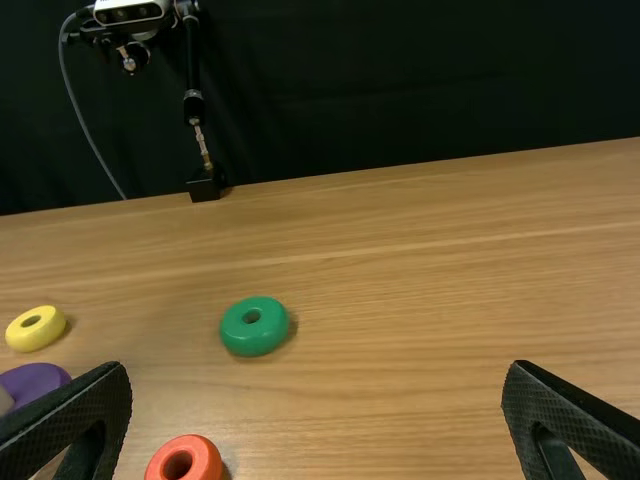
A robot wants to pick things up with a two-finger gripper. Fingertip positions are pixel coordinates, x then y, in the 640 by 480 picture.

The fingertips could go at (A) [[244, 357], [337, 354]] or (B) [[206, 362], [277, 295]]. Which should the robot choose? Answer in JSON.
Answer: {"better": "B", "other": "finger_hits_object"}

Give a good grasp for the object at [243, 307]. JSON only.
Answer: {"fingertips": [[211, 347], [300, 315]]}

